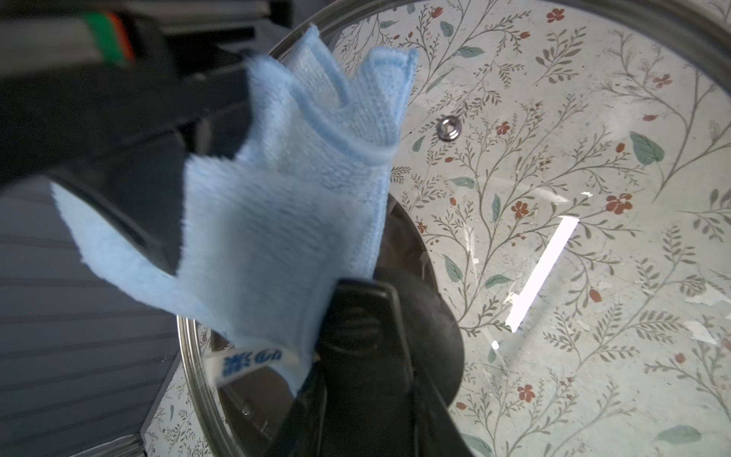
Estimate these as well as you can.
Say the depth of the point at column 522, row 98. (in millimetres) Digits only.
284
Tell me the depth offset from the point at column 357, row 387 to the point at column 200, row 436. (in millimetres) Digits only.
364
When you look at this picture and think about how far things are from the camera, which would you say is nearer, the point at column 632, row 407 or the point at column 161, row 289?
point at column 161, row 289
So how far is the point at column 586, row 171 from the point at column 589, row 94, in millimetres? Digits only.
75
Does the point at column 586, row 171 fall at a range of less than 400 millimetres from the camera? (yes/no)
Yes.
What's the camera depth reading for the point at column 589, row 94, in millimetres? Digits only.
253
